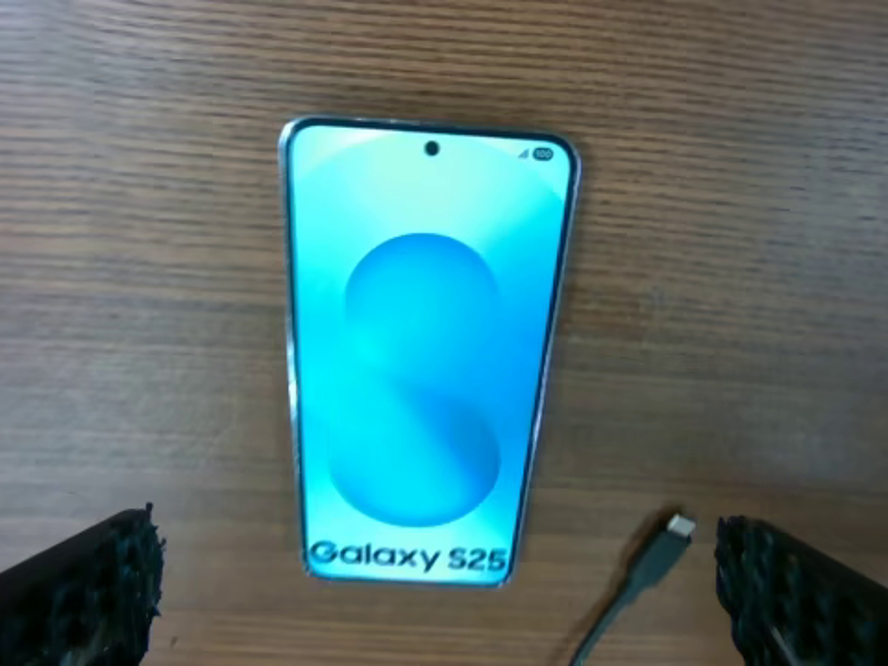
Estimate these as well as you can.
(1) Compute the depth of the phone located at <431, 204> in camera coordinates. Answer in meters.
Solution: Roughly 0.145 meters.
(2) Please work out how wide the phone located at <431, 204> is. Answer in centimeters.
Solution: Roughly 7.1 centimeters.
